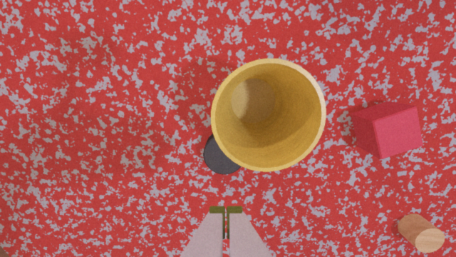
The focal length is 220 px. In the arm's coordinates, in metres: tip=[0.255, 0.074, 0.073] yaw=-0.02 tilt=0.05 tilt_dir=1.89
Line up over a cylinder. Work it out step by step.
Cylinder: at (218, 158)
Spot straight below the gripper: (227, 146)
Error right in the image ≈ -0.011 m
Error up in the image ≈ -0.013 m
Image right, in the arm's axes = (cos(yaw), sin(yaw)) = (cos(-0.02), sin(-0.02)) = (1.000, -0.020)
Image up, in the arm's axes = (-sin(yaw), cos(yaw)) = (0.020, 1.000)
Move = error right × image right + error up × image up = -0.011 × (1.000, -0.020) + (-0.013) × (0.020, 1.000) = (-0.011, -0.013) m
Goal = tip + move = (0.255, 0.074) + (-0.011, -0.013) = (0.244, 0.061) m
Length of the move = √((-0.011)² + (-0.013)²) = 0.017 m
Lined up to begin with (within 0.02 m)? 0.017 < 0.02, so yes
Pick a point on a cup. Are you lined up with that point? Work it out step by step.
Cup: at (268, 115)
Spot straight below the gripper: (227, 146)
Error right in the image ≈ 0.046 m
Error up in the image ≈ 0.031 m
Image right, in the arm's axes = (cos(yaw), sin(yaw)) = (cos(-0.02), sin(-0.02)) = (1.000, -0.020)
Image up, in the arm's axes = (-sin(yaw), cos(yaw)) = (0.020, 1.000)
Move = error right × image right + error up × image up = 0.046 × (1.000, -0.020) + 0.031 × (0.020, 1.000) = (0.047, 0.030) m
Goal = tip + move = (0.255, 0.074) + (0.047, 0.030) = (0.302, 0.104) m
Length of the move = √(0.047² + 0.030²) = 0.056 m
Lined up (within 0.02 m)? 0.056 ≥ 0.02, so no
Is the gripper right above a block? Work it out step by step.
Block: at (387, 128)
Spot straight below the gripper: (227, 146)
Error right in the image ≈ 0.158 m
Error up in the image ≈ 0.024 m
Image right, in the arm's axes = (cos(yaw), sin(yaw)) = (cos(-0.02), sin(-0.02)) = (1.000, -0.020)
Image up, in the arm's axes = (-sin(yaw), cos(yaw)) = (0.020, 1.000)
Move = error right × image right + error up × image up = 0.158 × (1.000, -0.020) + 0.024 × (0.020, 1.000) = (0.158, 0.021) m
Goal = tip + move = (0.255, 0.074) + (0.158, 0.021) = (0.413, 0.095) m
Length of the move = √(0.158² + 0.021²) = 0.159 m
Lined up (within 0.02 m)? 0.159 ≥ 0.02, so no
